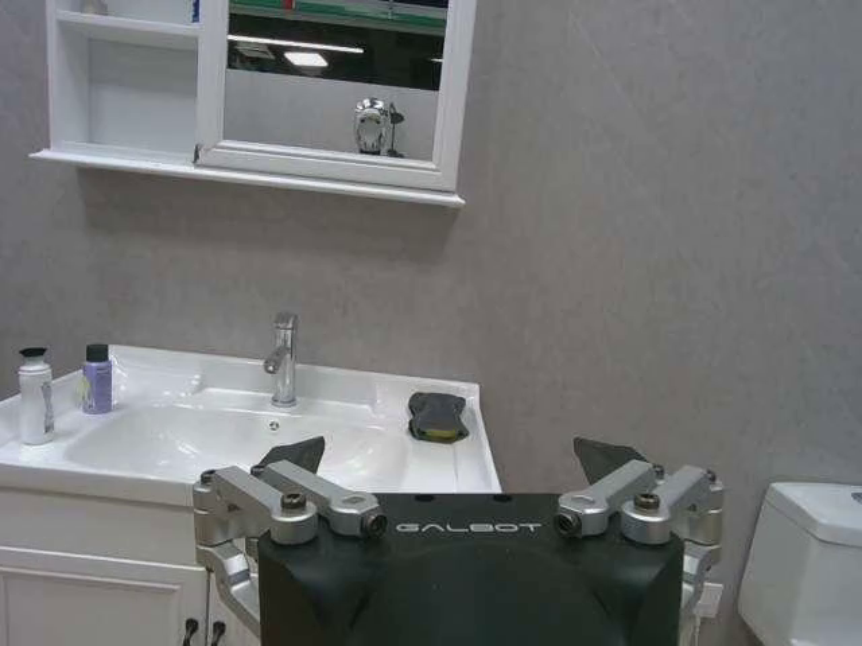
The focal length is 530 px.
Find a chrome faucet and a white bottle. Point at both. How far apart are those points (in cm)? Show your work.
Chrome faucet: at (279, 364), depth ~ 95.2 cm
White bottle: at (34, 376), depth ~ 76.2 cm
Offset in the image plane ~ 30.8 cm
Depth offset = 95.2 - 76.2 = 19.0 cm
Total distance = sqrt(offset in the image plane**2 + depth offset**2) = sqrt(30.8**2 + 19.0**2) = 36.2 cm
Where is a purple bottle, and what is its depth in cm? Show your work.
Pixel: (97, 366)
Edges: (97, 343), (97, 413)
Apparent size = 413 - 343 = 70 px
True size ~ 12.3 cm
Distance = focal length * true size / apparent size = 530 * 12.3 / 70 = 93.1 cm
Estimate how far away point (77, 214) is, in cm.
106.7
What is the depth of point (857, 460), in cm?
108.9
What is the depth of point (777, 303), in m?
1.03
